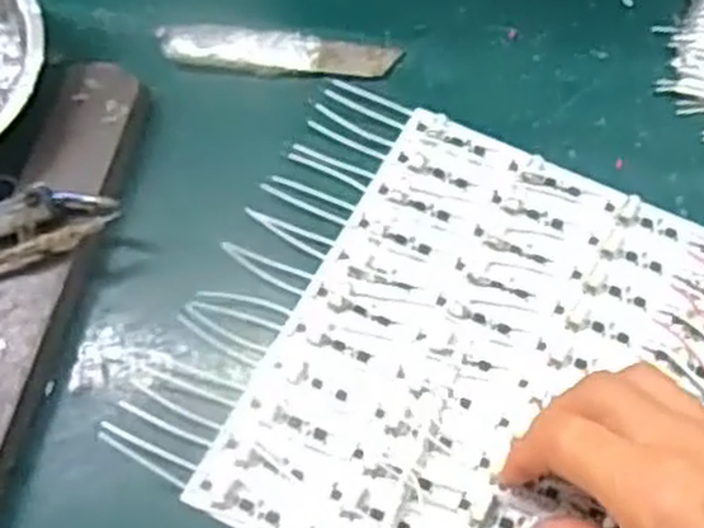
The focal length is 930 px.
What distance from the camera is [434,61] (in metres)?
0.438

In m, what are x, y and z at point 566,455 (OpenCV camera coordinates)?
(0.070, 0.063, 0.293)

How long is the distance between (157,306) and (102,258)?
0.114ft

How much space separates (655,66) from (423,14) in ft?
0.370

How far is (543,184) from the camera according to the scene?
1.318ft

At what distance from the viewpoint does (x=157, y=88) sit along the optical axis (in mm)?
447

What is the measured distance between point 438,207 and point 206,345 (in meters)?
0.112

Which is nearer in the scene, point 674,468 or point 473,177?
point 674,468

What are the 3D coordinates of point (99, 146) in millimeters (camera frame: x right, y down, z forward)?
(-104, -49, 421)

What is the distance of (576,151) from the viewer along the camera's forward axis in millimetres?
409

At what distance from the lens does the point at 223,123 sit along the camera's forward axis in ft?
1.418

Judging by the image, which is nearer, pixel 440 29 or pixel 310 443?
pixel 310 443

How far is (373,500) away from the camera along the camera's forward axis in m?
0.351

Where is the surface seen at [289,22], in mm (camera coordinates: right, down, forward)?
(-27, -112, 452)

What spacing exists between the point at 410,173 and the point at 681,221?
0.395 feet

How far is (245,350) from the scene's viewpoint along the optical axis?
0.387 m

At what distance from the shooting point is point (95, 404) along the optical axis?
0.385m

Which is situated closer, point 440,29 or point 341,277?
point 341,277

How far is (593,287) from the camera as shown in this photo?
37.7 cm

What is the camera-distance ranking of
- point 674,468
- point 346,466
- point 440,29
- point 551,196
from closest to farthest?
1. point 674,468
2. point 346,466
3. point 551,196
4. point 440,29

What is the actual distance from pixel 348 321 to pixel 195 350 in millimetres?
62

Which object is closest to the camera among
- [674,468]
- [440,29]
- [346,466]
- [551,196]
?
[674,468]

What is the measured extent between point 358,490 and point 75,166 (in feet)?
0.596
